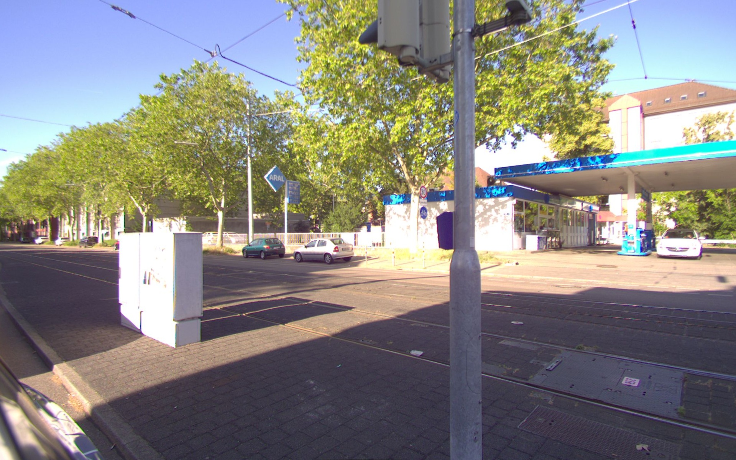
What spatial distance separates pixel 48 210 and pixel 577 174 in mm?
80859

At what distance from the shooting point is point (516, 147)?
20545 millimetres

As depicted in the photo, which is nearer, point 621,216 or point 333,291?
point 333,291

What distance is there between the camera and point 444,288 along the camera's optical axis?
32.3ft

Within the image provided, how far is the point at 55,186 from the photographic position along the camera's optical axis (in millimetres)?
58938

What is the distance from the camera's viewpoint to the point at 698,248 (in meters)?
18.2

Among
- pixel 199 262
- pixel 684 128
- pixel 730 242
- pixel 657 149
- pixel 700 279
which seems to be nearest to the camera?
pixel 199 262

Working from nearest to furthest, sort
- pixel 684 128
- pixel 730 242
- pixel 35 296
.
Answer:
1. pixel 35 296
2. pixel 730 242
3. pixel 684 128

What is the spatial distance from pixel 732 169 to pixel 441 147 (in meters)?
15.6

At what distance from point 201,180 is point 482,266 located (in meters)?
27.1

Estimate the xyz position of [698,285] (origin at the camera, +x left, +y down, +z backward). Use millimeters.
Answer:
(-9816, 1597, -11158)

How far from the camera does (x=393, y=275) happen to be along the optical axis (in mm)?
13937

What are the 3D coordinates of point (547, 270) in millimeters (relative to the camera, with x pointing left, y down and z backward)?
(-7542, 1632, -15571)

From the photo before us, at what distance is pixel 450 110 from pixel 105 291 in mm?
10808

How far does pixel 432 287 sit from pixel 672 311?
485cm

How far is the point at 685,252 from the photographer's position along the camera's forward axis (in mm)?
18146

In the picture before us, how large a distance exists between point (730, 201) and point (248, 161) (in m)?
45.4

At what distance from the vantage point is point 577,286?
427 inches

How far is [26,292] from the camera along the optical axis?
32.9 feet

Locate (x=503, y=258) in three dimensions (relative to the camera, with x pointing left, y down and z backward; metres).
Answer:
(-7.49, 1.51, -20.23)

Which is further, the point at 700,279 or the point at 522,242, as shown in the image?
the point at 522,242

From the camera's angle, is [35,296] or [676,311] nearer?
[676,311]

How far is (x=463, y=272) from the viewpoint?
52.3ft
